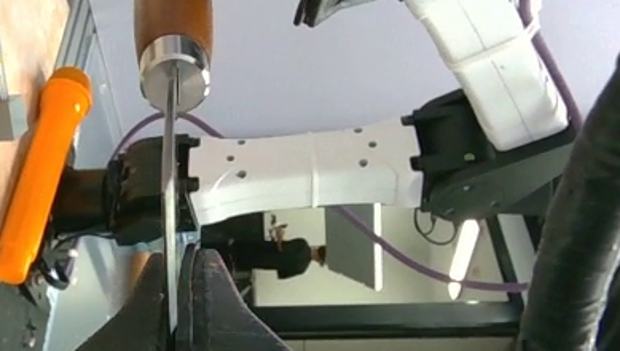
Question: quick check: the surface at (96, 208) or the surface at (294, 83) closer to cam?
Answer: The surface at (96, 208).

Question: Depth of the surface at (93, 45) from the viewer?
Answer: 83.9 centimeters.

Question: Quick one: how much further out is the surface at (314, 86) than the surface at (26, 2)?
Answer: 35.2 centimeters.

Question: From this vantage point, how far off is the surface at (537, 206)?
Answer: 59.6 centimeters.

